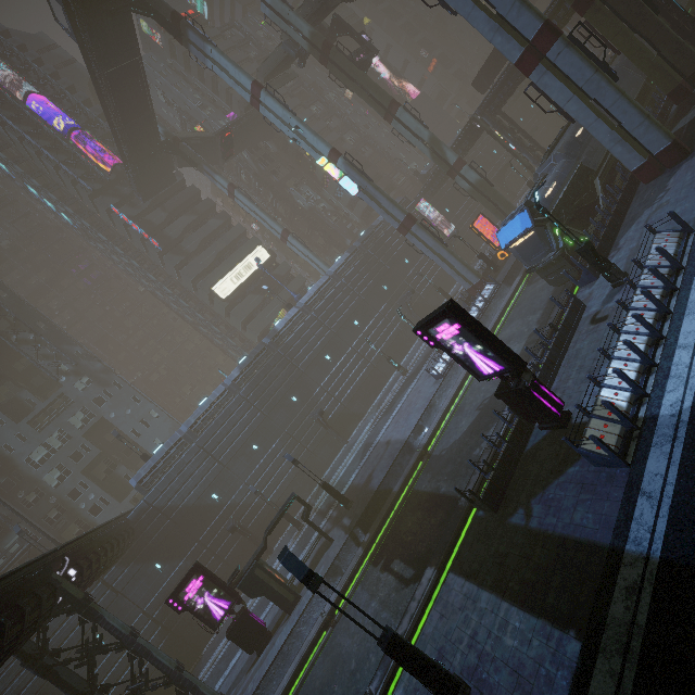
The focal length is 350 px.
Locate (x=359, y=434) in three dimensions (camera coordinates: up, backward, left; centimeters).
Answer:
(-869, -3456, -124)

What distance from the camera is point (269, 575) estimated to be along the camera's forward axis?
20.1m

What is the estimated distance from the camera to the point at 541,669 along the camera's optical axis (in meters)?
7.69

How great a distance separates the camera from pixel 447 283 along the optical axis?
4759 cm

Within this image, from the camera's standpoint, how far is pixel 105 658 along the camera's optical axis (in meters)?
26.7

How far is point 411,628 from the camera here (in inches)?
483

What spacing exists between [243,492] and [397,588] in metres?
21.3

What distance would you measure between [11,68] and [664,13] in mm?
73181

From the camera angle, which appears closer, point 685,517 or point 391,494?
point 685,517

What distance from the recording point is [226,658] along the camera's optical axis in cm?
2327

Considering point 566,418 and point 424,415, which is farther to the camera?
point 424,415

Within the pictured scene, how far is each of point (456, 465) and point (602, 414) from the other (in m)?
9.24

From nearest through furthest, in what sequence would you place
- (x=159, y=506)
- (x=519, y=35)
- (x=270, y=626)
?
(x=519, y=35) < (x=270, y=626) < (x=159, y=506)

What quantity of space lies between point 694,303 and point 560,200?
465 inches

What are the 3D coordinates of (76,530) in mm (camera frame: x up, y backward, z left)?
(-20750, -39406, 30725)

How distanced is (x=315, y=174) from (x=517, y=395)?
58.3 metres

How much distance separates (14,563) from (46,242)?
60238mm

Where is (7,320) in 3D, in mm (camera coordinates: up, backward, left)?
(3304, -43156, 42280)

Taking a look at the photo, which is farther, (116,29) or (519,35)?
(116,29)

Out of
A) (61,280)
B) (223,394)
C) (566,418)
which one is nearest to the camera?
(566,418)

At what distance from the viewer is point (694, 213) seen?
14422 millimetres

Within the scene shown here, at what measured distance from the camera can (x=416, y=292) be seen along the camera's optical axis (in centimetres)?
4541

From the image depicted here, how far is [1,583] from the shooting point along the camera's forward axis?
13.9m
